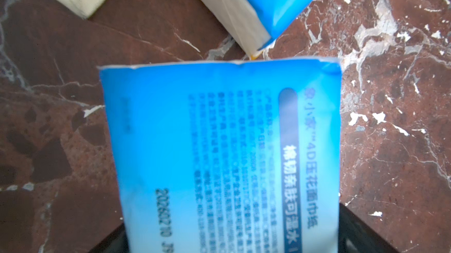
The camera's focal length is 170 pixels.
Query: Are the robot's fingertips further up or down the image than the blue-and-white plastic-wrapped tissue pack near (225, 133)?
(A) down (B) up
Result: (A)
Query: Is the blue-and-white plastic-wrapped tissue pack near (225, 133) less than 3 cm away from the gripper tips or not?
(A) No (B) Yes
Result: (A)
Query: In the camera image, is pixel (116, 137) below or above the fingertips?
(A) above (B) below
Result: (A)
